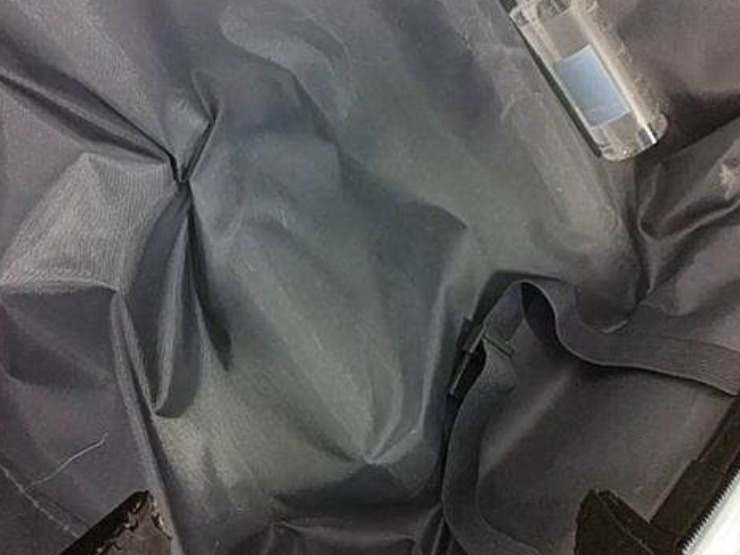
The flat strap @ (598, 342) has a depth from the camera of 23.6 centimeters.
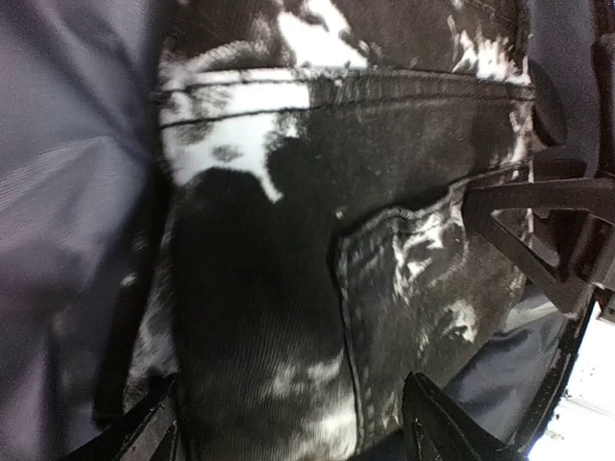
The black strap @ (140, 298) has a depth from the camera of 7.4 centimeters.
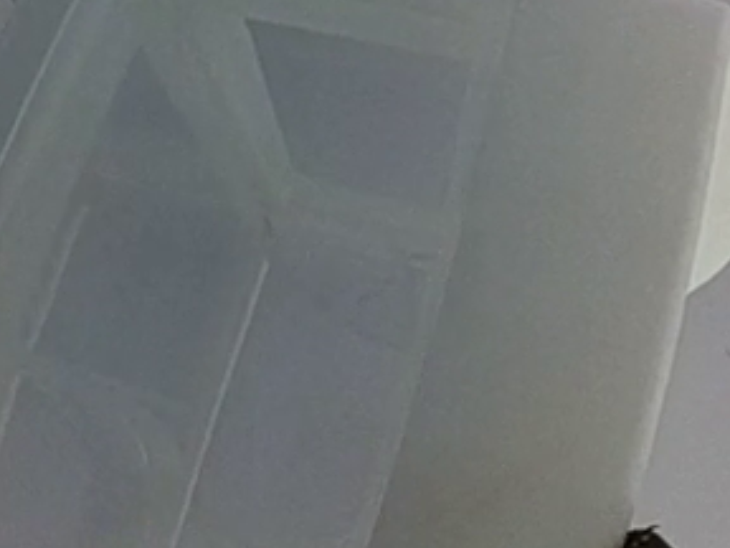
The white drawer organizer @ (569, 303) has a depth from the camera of 9.3 centimeters.
